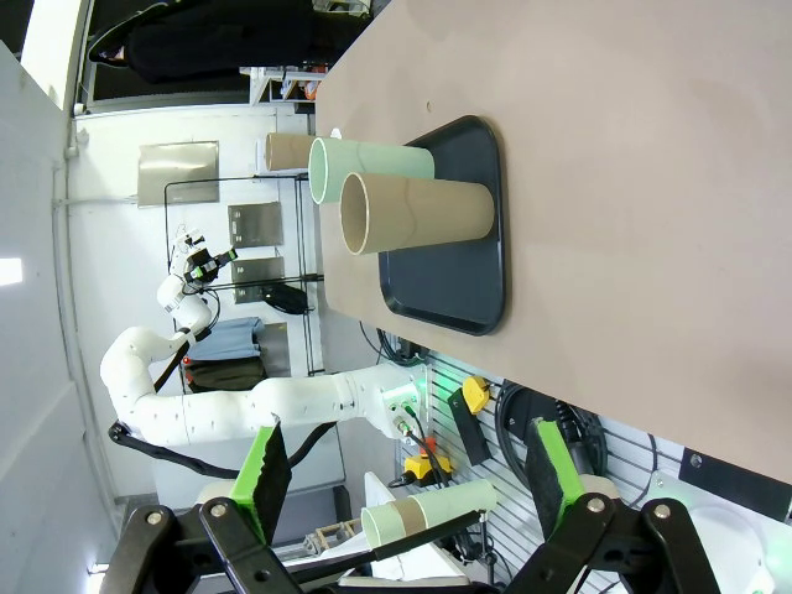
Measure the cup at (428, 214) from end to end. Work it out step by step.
True span ~ 17.2 cm
Edge pixels: (340, 214), (494, 214)
Span in pixels = 494 - 340 = 154 px
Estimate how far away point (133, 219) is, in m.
3.696
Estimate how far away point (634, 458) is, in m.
0.502
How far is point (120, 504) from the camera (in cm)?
405.4
